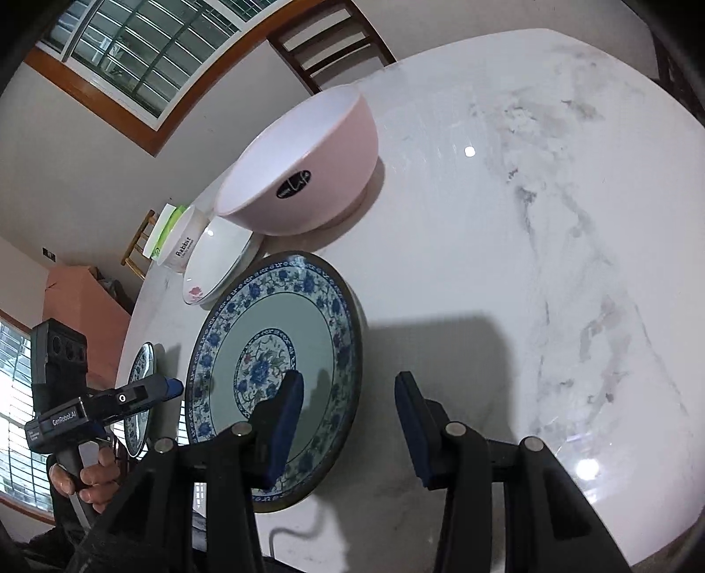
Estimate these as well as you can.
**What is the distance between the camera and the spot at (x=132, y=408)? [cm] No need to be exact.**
14 cm.

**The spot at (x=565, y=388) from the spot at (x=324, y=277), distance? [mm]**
152 mm.

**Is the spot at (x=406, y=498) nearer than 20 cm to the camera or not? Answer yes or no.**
Yes.

